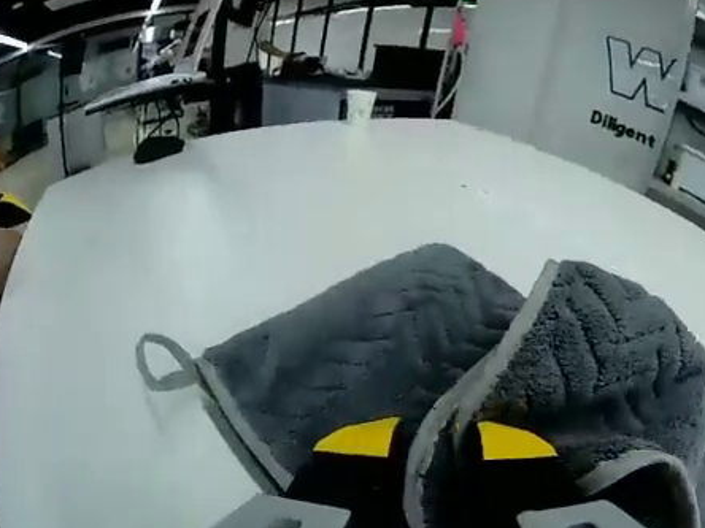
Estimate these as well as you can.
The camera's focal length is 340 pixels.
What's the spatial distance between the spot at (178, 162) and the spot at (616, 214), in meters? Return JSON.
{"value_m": 0.773}
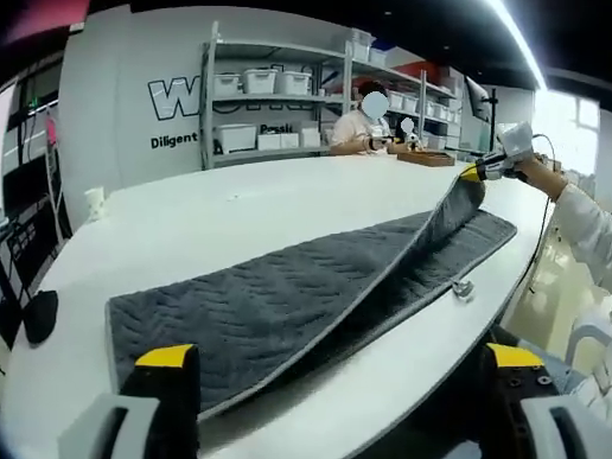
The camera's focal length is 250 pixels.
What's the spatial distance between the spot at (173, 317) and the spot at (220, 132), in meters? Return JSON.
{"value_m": 2.433}
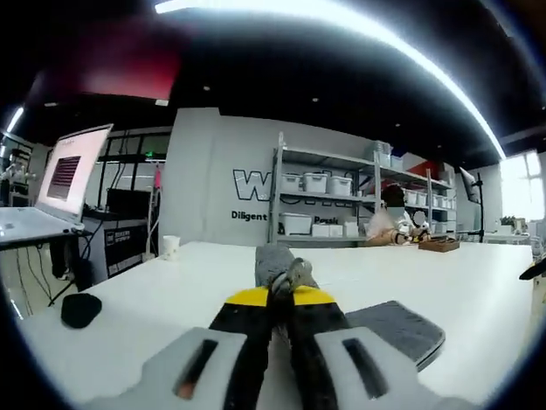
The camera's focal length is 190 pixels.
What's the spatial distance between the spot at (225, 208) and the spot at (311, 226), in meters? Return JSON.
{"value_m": 1.286}
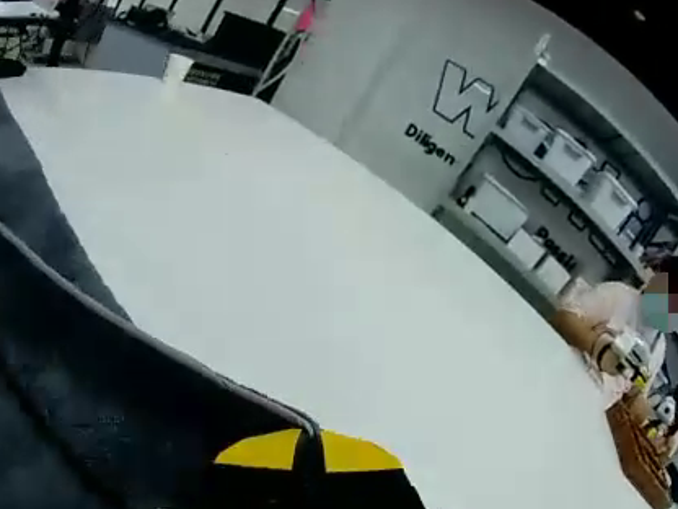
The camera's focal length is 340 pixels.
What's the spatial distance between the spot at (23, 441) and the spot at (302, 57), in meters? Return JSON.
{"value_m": 3.095}
